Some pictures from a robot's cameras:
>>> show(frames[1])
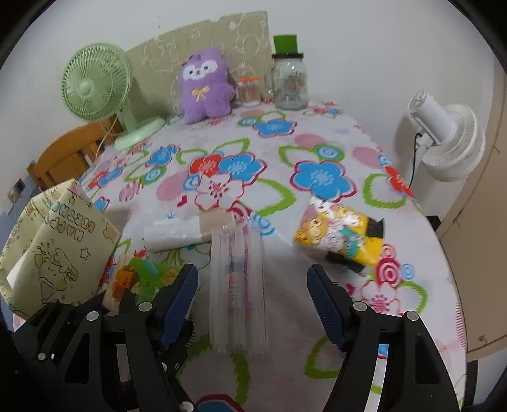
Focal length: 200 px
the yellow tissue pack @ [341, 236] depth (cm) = 13.8
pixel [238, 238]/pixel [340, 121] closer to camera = pixel [238, 238]
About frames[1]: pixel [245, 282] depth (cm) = 15.0
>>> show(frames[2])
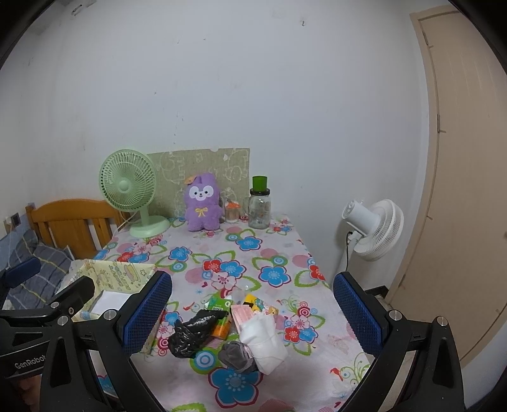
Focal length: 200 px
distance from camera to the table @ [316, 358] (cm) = 25.4
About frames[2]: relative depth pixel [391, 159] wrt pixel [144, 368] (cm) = 57.5
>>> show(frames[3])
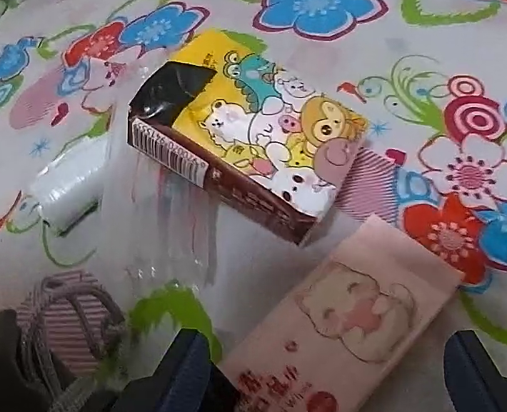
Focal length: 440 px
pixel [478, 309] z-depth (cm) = 12.2
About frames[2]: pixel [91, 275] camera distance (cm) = 32.3
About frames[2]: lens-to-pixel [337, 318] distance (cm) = 33.2
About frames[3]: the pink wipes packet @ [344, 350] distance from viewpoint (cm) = 12.0
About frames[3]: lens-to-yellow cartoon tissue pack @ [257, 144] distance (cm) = 14.0
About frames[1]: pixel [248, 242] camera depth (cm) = 17.5
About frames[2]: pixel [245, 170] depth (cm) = 77.0
